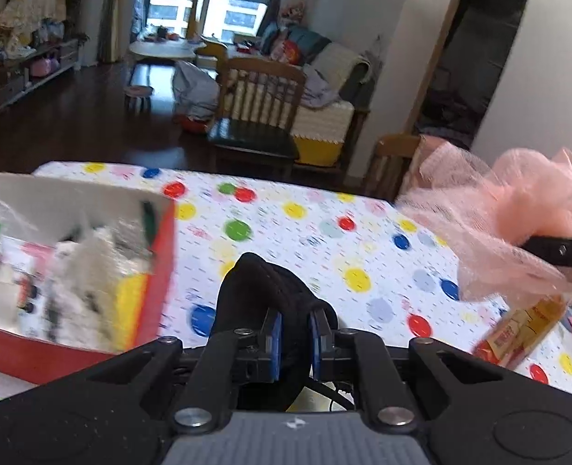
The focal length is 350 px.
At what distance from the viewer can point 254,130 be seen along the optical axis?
5.500 ft

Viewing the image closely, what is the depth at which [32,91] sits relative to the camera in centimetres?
262.0

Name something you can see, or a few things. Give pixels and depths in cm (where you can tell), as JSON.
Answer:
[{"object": "balloon-print tablecloth", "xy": [345, 248], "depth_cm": 54.6}, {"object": "red open box", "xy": [67, 340]}]

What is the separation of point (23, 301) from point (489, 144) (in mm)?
1323

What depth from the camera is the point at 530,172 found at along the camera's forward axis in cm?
18.0

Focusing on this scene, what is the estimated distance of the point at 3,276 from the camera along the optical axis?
0.882 ft

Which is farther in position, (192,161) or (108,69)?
(108,69)

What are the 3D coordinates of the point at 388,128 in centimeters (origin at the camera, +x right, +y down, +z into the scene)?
(65.8, -67.4, 210.1)

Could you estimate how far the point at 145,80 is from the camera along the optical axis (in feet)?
10.322

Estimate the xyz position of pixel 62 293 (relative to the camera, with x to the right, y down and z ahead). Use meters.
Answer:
(-0.191, 0.052, 0.249)

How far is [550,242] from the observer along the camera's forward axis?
0.162 metres

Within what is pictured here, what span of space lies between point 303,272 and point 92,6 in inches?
179.34

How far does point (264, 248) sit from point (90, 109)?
2.812m

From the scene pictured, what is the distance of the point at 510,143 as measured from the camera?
0.954 meters

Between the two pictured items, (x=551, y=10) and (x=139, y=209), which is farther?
(x=551, y=10)

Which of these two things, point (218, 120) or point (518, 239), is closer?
point (518, 239)

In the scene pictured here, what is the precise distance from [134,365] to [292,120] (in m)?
1.804

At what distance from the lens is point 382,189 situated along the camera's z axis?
1.161m
